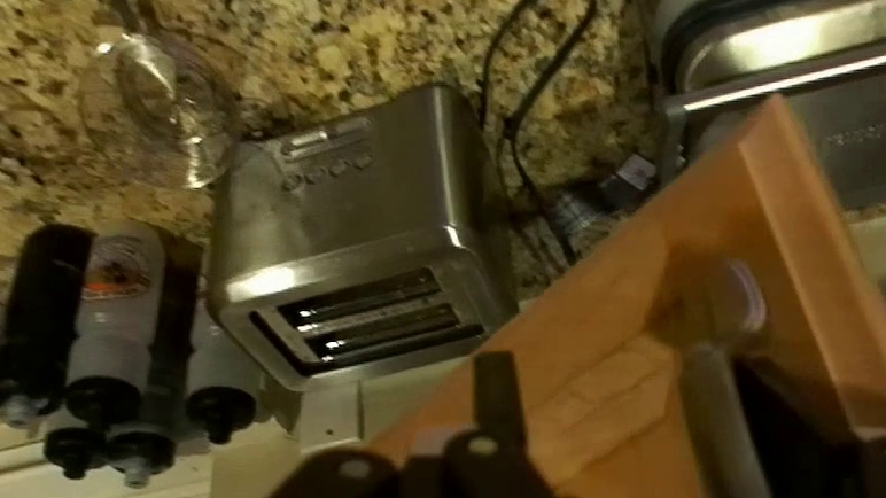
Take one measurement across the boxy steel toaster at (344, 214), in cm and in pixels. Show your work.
True size: about 24.5 cm
Edges: (316, 126), (395, 371)
Size in the image = sqrt((395 - 316)^2 + (371 - 126)^2) = 257 px
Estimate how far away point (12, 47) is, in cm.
72.9
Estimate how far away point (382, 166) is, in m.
0.752
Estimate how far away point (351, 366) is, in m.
0.832
